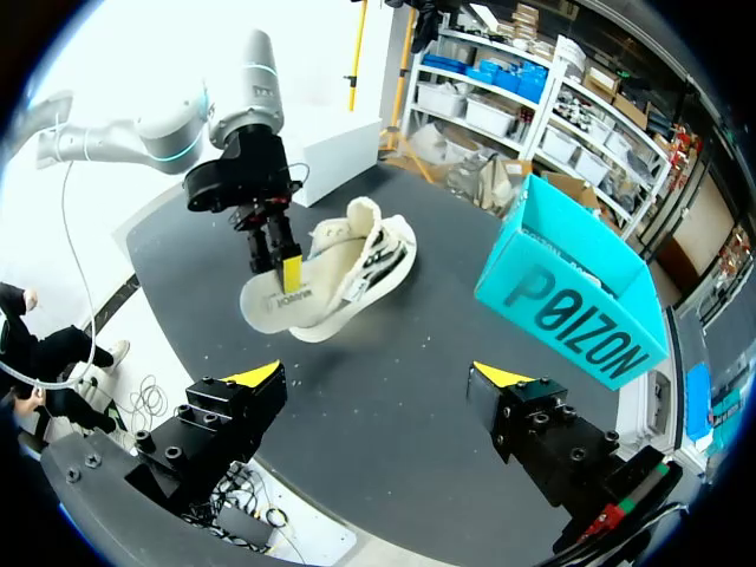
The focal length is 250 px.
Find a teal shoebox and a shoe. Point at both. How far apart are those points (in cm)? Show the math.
Teal shoebox: pixel (560, 277), depth ≈ 27.8 cm
Shoe: pixel (369, 251), depth ≈ 30.5 cm
Difference across the image ≈ 26.5 cm
Depth difference = 30.5 - 27.8 = 2.7 cm
Total distance = √(difference across the image² + depth difference²) = √(26.5² + 2.7²) = 26.6 cm
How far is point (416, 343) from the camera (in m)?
0.34
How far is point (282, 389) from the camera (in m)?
0.10
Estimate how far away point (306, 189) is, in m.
0.47
